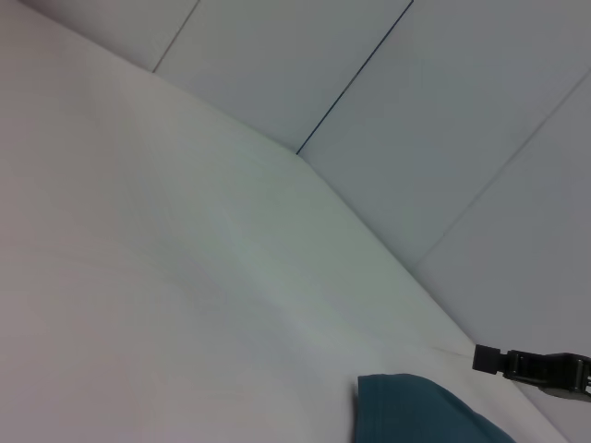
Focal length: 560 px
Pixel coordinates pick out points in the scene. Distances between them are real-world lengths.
> Measure pixel (296,318) to pixel (540,232), straight line. Use a full sentence.
The vector from pixel (296,318) to pixel (540,232) has a length of 53.8 cm.
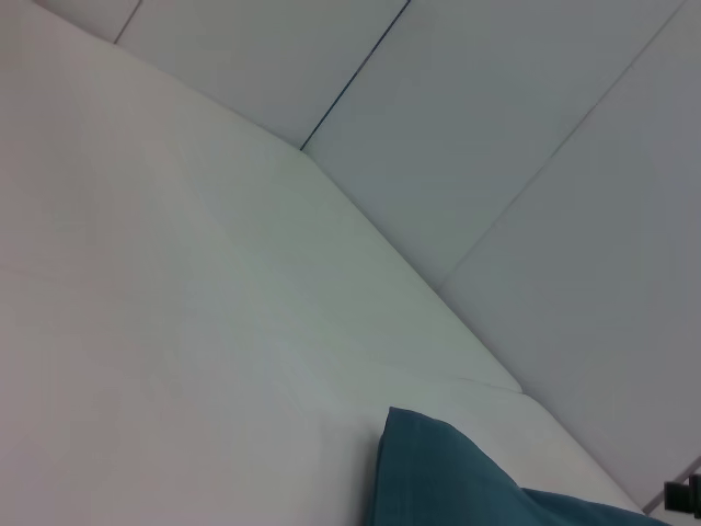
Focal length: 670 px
> Measure pixel (81,68) to pixel (634,473), straight line. Use a full sentence.
The vector from pixel (81,68) to pixel (634,473) has a length of 75.7 cm.
